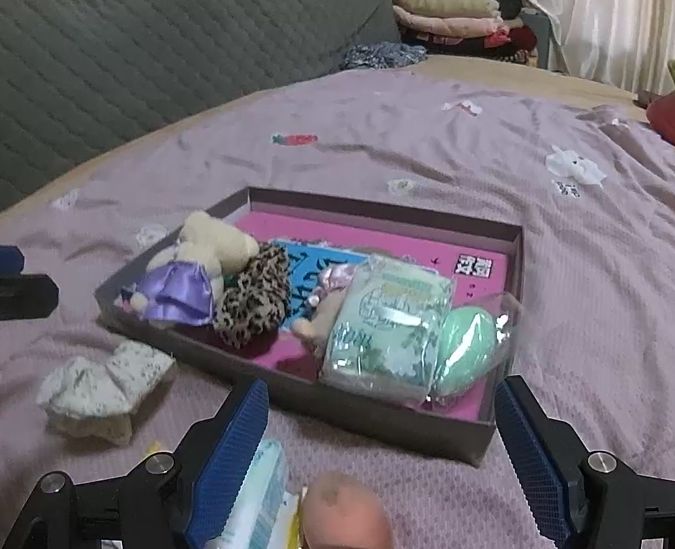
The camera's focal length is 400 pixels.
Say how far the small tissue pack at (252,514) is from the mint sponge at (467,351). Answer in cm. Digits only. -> 13.8
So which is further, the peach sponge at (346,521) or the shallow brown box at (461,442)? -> shallow brown box
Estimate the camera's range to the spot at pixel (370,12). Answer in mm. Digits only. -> 1421
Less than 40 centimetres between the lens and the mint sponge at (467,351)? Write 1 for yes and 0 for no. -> 1
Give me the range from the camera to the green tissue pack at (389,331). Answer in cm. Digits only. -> 19.1
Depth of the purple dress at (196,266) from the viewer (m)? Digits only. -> 0.263
